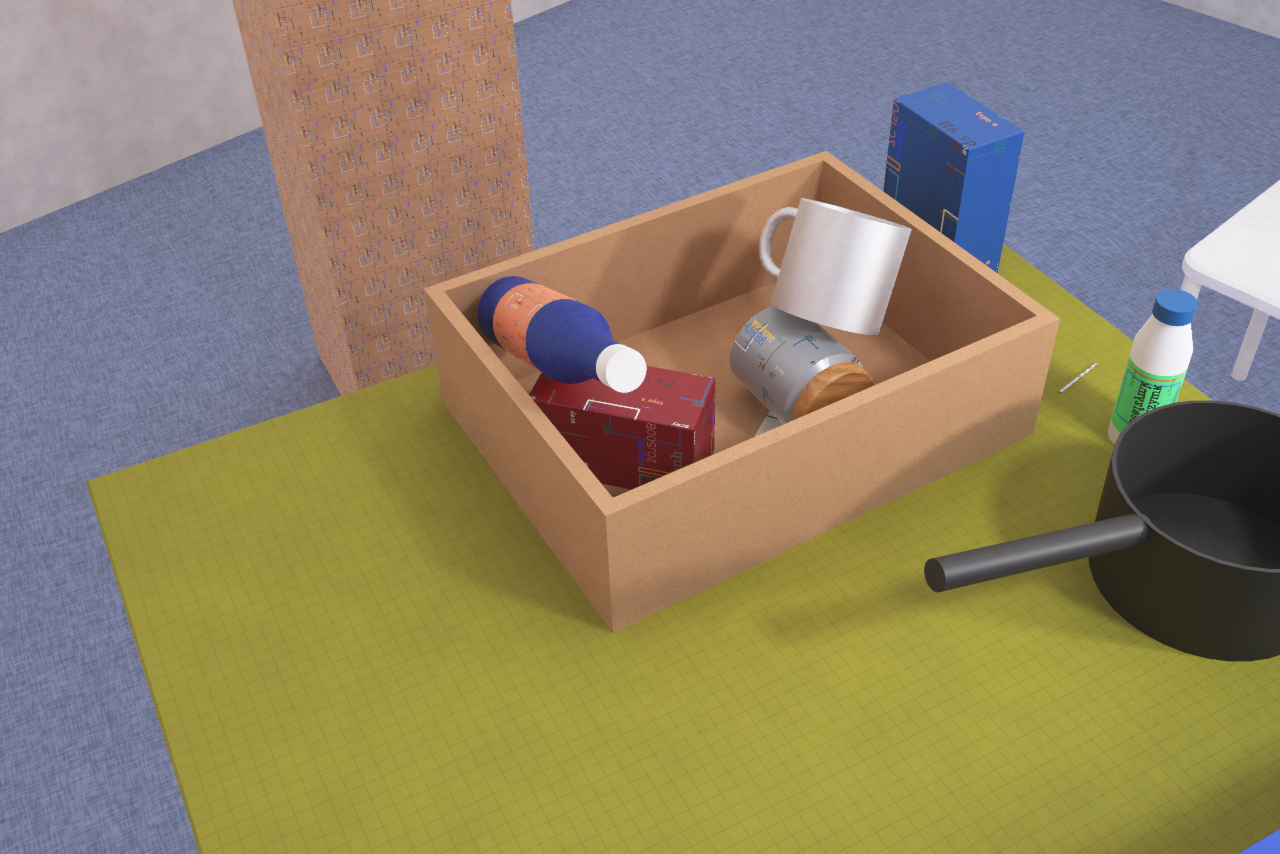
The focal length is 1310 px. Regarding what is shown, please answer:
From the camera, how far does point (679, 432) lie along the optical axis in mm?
986

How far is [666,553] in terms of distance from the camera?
91.8cm

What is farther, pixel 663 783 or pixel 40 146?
pixel 40 146

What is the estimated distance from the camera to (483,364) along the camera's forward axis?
0.983m

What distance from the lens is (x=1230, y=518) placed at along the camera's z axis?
100.3 cm

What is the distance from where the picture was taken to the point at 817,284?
3.345 feet

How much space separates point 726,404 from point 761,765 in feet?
1.169

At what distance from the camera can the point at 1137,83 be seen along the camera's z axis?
11.358ft

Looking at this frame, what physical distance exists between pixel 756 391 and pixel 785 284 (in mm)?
94

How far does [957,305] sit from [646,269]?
10.57 inches

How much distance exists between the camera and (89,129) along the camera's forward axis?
309.0 centimetres

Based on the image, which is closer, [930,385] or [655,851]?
[655,851]

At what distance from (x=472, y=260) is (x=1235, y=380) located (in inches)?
58.75

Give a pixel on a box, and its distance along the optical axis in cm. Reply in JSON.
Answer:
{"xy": [954, 167], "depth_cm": 113.7}

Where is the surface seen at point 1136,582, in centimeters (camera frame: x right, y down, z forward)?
(34.5, 10.8, 91.0)

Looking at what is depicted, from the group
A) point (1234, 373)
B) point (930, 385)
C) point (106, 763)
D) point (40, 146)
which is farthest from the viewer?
point (40, 146)

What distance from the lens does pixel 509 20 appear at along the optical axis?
208.3 centimetres

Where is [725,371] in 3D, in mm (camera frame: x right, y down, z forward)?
(75, -49, 1151)
